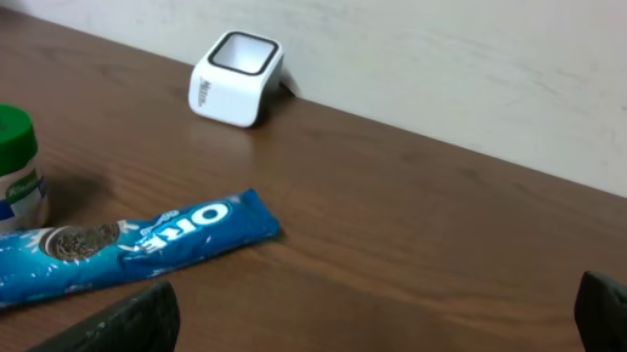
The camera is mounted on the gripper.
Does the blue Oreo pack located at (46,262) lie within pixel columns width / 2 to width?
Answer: no
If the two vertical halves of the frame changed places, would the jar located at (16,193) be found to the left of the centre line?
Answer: no
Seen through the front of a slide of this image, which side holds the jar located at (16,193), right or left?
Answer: left
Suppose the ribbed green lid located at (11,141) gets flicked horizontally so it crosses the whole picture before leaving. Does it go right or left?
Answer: right
